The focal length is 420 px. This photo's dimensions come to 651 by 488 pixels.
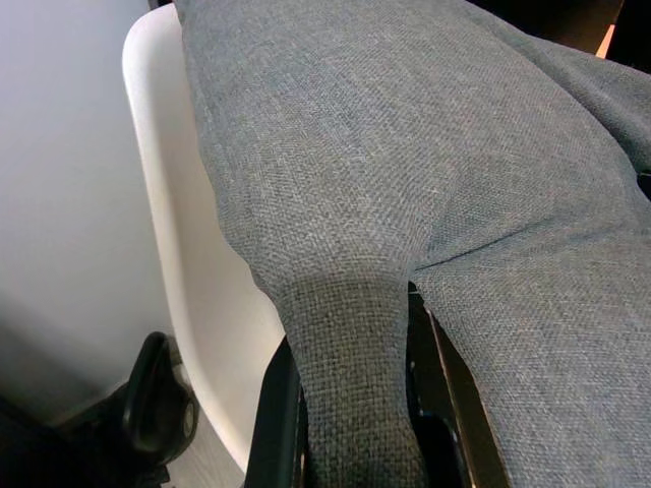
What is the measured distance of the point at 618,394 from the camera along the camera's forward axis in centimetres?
9.1

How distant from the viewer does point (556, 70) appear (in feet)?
0.548

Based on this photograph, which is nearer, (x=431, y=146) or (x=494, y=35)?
(x=431, y=146)

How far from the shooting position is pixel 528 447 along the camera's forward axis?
0.265 ft

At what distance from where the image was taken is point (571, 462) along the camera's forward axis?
0.081 m

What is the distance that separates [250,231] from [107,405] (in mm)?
925

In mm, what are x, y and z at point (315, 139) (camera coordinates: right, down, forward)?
(-3, -25, 100)

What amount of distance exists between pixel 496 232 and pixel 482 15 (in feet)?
0.378

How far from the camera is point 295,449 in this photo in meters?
0.061

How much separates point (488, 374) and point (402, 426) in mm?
36

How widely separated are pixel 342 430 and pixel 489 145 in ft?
0.294

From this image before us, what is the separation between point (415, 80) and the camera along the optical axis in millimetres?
119

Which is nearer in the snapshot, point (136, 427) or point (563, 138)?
point (563, 138)

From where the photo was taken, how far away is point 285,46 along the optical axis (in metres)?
0.132

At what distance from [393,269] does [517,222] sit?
5.7cm

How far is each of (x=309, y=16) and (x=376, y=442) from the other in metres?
0.135

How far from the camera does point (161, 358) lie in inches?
31.23

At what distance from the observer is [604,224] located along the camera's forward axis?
132 millimetres

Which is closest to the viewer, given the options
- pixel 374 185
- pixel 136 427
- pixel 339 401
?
pixel 339 401

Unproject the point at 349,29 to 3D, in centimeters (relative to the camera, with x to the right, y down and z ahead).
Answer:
(0.7, -6.9, 13.3)

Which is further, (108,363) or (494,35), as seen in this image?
(108,363)

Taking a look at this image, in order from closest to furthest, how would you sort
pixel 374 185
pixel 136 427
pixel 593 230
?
1. pixel 374 185
2. pixel 593 230
3. pixel 136 427

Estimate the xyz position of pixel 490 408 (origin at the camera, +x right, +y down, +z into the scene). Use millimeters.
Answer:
(33, 34, 85)
